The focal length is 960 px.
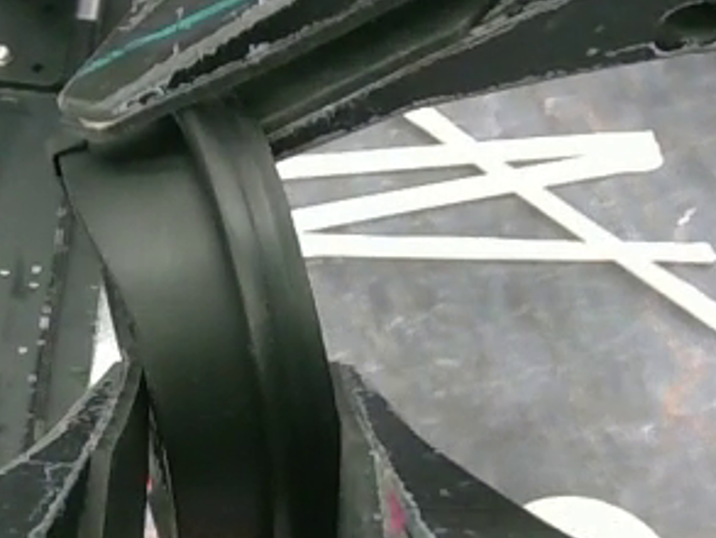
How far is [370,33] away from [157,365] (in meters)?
0.053

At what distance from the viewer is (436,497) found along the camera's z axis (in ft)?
0.307

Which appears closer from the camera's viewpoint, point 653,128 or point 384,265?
point 384,265

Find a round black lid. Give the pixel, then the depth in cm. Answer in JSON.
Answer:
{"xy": [218, 331], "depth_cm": 12.9}

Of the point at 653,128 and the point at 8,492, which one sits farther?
the point at 653,128

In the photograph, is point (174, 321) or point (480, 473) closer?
point (174, 321)

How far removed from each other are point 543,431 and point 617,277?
99 mm

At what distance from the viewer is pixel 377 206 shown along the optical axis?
521 mm

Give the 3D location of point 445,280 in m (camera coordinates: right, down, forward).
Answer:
(0.045, 0.006, 0.516)

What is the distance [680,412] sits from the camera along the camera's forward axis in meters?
0.514

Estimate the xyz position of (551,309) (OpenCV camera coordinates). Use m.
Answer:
(0.101, 0.021, 0.522)

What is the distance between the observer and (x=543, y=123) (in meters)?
0.565

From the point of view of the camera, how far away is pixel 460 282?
517 mm

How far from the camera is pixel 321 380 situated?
132 mm

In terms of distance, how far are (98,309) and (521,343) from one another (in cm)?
21.9

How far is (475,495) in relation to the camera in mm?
95

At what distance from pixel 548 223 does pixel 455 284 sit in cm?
6.7

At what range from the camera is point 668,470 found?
501 mm
